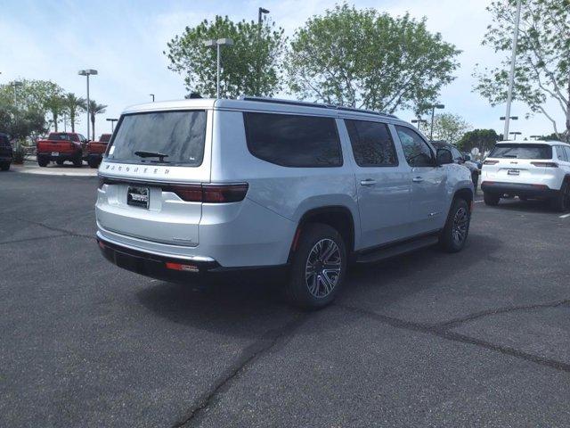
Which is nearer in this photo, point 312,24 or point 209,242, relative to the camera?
point 209,242

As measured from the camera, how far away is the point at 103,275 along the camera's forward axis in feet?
17.8

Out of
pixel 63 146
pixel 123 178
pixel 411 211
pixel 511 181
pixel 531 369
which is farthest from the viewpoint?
pixel 63 146

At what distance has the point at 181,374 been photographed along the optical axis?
10.4 ft

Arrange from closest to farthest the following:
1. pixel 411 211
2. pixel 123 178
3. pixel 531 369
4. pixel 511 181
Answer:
pixel 531 369
pixel 123 178
pixel 411 211
pixel 511 181

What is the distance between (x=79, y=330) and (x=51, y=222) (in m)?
5.52

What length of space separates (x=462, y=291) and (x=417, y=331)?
1404mm

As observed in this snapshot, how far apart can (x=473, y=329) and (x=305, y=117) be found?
7.79ft

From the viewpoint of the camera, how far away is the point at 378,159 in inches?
202

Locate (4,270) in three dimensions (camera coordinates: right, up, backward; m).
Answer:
(-3.29, -0.66, -5.54)

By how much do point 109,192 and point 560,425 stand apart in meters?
3.83

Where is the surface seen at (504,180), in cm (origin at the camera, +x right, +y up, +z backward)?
(564, 86, -1216)

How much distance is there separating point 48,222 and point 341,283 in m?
6.35

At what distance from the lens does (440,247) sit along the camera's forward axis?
22.8 feet

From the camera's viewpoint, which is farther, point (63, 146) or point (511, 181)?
point (63, 146)

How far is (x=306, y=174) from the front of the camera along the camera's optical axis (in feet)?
13.6

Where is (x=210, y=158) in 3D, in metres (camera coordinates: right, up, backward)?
(-0.56, 0.42, -3.56)

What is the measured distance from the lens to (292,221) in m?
3.96

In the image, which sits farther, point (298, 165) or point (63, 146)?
point (63, 146)

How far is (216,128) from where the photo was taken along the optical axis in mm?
3621

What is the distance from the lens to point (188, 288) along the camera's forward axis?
16.4 ft

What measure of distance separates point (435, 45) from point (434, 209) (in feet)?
78.0

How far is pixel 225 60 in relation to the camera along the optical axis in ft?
87.7
